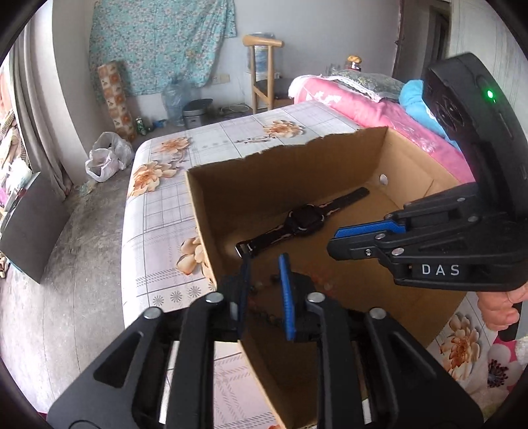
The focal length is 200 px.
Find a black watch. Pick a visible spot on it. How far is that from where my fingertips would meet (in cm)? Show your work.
Where the fingertips would meet: at (265, 262), depth ≈ 13.1 cm
Black watch: at (305, 219), depth ≈ 26.0 cm
Ahead = object depth - fingertip depth = 26.0 - 13.1 = 12.9 cm
Right of the fingertips ≈ 5.2 cm
Down from the fingertips ≈ -2.3 cm
Straight-line distance = √(ahead² + right² + down²) = √(12.9² + 5.2² + (-2.3)²) = 14.1 cm
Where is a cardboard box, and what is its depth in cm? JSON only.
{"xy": [241, 198], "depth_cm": 23.7}
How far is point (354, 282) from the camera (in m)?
0.212
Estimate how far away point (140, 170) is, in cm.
37.2
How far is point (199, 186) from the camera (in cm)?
19.4
